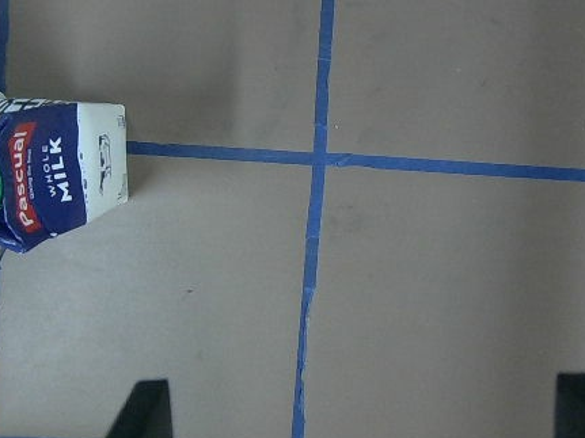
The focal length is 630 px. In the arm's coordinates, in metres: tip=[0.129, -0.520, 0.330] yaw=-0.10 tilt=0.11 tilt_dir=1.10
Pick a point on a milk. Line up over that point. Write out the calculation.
Milk: pixel (4, 183)
Spot straight below the gripper: (312, 235)
Offset right in the image ≈ -0.164 m
Offset up in the image ≈ 0.050 m
Image right, in the arm's axes = (cos(yaw), sin(yaw)) = (cos(-0.10), sin(-0.10)) = (0.995, -0.100)
Image up, in the arm's axes = (-sin(yaw), cos(yaw)) = (0.100, 0.995)
Move = offset right × image right + offset up × image up = -0.164 × (0.995, -0.100) + 0.050 × (0.100, 0.995) = (-0.158, 0.066) m
Goal = tip + move = (0.129, -0.520) + (-0.158, 0.066) = (-0.029, -0.454) m
Distance to move = √((-0.158)² + 0.066²) = 0.171 m
Lined up before moving (within 0.02 m)? 0.171 ≥ 0.02, so no
